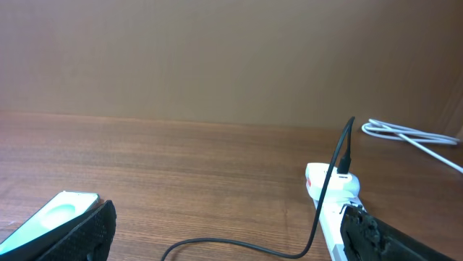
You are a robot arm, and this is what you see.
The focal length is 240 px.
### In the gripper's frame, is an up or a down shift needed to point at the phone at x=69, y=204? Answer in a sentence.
In the end effector's frame, the vertical direction toward the phone at x=69, y=204 is down.

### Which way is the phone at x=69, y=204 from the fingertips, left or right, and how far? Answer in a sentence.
Compared with the fingertips, the phone at x=69, y=204 sits off to the side by 23.6 centimetres left.

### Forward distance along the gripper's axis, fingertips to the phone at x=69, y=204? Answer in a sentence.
The forward distance from the fingertips along the approach axis to the phone at x=69, y=204 is 19.3 centimetres.

